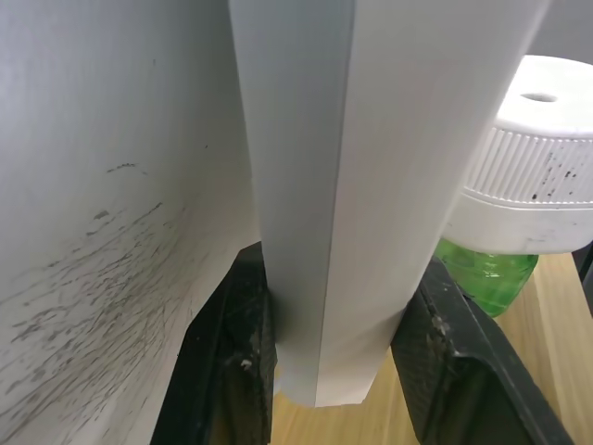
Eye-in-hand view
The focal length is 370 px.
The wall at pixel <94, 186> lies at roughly 6.1 centimeters from the camera.
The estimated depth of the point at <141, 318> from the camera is 8.9 centimeters.
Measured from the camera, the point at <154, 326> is 9.4 centimeters away.
